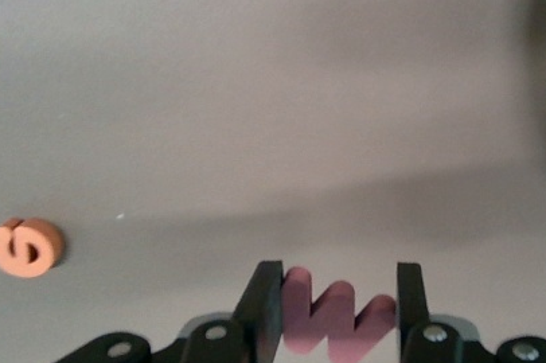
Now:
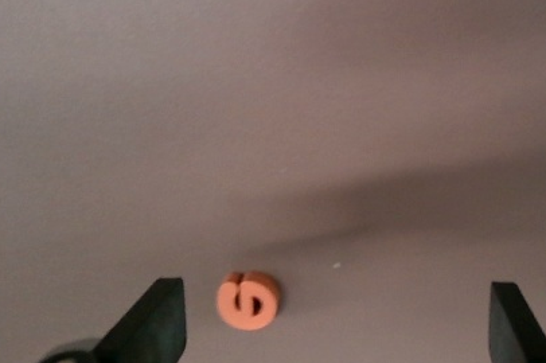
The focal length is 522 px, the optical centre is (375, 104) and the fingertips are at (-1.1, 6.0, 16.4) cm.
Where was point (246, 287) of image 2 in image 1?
[22, 233]
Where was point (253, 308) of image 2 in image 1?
[28, 255]
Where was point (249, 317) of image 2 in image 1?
[23, 264]
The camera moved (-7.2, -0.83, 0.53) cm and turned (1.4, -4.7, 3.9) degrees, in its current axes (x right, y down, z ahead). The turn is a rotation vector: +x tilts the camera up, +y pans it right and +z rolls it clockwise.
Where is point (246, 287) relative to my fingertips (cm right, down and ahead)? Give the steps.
Same point in image 1: (22, 233)
Lens distortion: small
Without the rotation = (22, 233) rotated by (-1.4, 4.7, -3.9) degrees = (89, 261)
Disparity in x = 89 - 246 = -157 px
Pixels from centre = 89 - 375 = -286 px
Depth = (focal length · move right - pixels from centre · move ahead) / disparity = (522 · (-7.2) - (-286) · 0.53) / (-157) = (-3758.4 - (-151.58)) / (-157) = -3606.82 / (-157) = 23.0 cm
Right of the camera = (x - centre x) · depth / focal length = (246 - 375) · 23.0 / 522 = -5.7 cm
Down from the camera = (y - centre y) · depth / focal length = (287 - 104) · 23.0 / 522 = 8.1 cm
Offset = (right, down, depth) - fingertips = (-5.7, 8.1, 23.0) - (-1.1, 6.0, 16.4) = (-4.6, 2.1, 6.6) cm
Between the fingers? no
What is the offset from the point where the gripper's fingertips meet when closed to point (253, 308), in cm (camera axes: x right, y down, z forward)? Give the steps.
Same point in image 1: (28, 255)
Lens distortion: small
Without the rotation = (28, 255) rotated by (-1.4, 4.7, -3.9) degrees = (95, 282)
Disparity in x = 95 - 253 = -158 px
Pixels from centre = 95 - 375 = -280 px
Depth = (focal length · move right - pixels from centre · move ahead) / disparity = (522 · (-7.2) - (-280) · 0.53) / (-158) = (-3758.4 - (-148.4)) / (-158) = -3610 / (-158) = 22.8 cm
Right of the camera = (x - centre x) · depth / focal length = (253 - 375) · 22.8 / 522 = -5.3 cm
Down from the camera = (y - centre y) · depth / focal length = (308 - 104) · 22.8 / 522 = 8.9 cm
Offset = (right, down, depth) - fingertips = (-5.3, 8.9, 22.8) - (-1.1, 6.0, 16.4) = (-4.2, 2.9, 6.4) cm
Between the fingers? no
